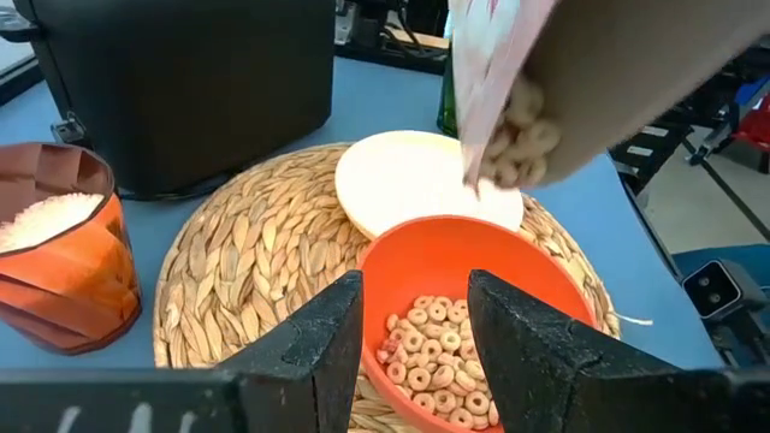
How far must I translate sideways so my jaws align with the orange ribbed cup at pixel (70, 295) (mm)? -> 179 mm left to line up with the orange ribbed cup at pixel (70, 295).
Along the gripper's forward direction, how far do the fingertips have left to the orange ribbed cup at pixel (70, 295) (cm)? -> Looks like 8.1 cm.
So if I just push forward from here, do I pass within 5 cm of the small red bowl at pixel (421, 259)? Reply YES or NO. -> NO
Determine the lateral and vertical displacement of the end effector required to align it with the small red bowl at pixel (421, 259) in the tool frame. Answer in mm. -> To line the gripper up with the small red bowl at pixel (421, 259) in its own frame, it should move 13 mm right and 68 mm down.
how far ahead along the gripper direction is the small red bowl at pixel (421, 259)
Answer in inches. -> 6.3 in or so.
